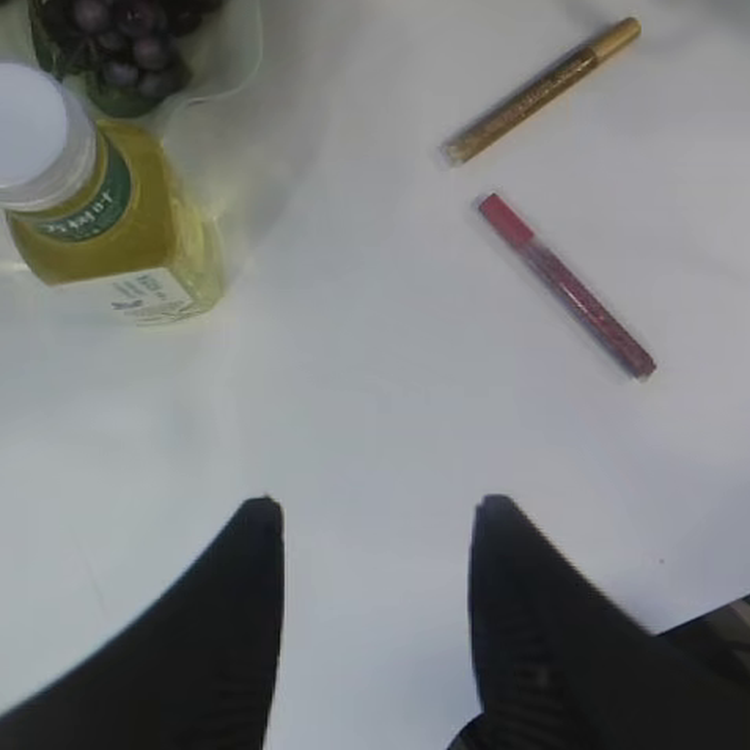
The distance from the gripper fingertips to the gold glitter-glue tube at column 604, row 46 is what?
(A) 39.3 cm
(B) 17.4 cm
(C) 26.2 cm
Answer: A
